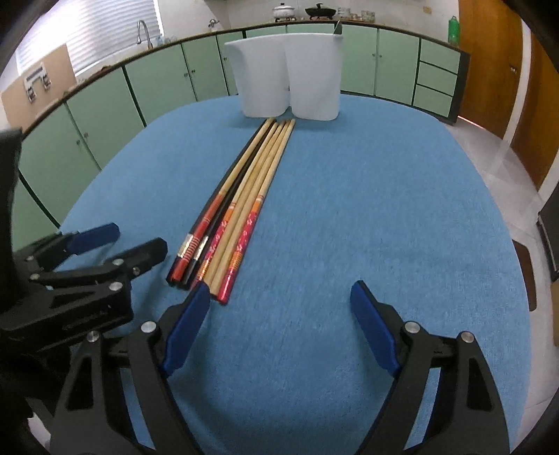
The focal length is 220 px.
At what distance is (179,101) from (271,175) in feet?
5.204

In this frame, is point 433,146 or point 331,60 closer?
point 331,60

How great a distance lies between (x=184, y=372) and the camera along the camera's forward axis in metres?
0.099

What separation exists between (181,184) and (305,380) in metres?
0.206

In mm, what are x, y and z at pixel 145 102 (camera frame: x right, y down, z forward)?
(-901, -844, 1035)

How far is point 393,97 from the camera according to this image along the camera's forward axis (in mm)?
1485

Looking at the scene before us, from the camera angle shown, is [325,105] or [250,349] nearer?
[250,349]

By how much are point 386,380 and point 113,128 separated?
60.69 inches

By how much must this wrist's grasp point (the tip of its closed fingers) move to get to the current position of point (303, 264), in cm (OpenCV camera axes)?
(1.4, -1.3, 0.8)

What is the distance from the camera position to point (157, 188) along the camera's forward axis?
209mm

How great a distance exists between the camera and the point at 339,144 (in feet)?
0.730

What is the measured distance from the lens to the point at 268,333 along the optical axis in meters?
0.112

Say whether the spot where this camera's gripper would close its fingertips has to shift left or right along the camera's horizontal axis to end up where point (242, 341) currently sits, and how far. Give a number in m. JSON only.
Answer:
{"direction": "left", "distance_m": 0.023}

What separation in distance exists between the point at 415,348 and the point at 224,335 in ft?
0.332

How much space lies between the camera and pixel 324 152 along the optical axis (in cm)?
21.3

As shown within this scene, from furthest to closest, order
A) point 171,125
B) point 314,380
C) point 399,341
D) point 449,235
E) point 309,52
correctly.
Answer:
1. point 171,125
2. point 309,52
3. point 449,235
4. point 314,380
5. point 399,341

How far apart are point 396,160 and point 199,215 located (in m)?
0.206

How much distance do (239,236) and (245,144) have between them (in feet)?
0.448

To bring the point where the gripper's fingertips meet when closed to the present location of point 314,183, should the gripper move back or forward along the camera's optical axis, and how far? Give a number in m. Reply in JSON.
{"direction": "forward", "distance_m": 0.055}

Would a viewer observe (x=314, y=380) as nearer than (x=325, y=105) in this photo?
Yes

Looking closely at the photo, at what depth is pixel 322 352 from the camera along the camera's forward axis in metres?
0.102

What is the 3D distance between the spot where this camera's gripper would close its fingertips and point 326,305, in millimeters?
29

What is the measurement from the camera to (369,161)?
0.652 ft

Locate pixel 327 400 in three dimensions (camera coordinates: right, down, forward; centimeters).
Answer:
(2.5, 9.1, 8.5)

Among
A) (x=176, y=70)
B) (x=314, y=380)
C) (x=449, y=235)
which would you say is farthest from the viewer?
(x=176, y=70)

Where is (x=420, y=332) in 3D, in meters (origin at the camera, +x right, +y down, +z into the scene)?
(0.055, 0.041, 0.064)

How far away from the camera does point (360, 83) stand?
1.528 metres
